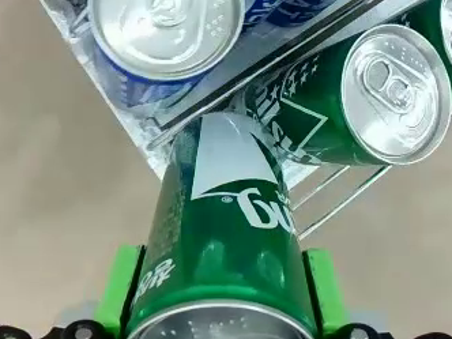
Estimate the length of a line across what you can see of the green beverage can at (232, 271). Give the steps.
Actual size ≈ 4.1 cm
Endpoints: (140, 271), (304, 271)
Size in the image = 304 − 140 = 164 px
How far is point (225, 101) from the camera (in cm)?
29.7
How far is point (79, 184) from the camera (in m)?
0.288
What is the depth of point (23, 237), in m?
0.280
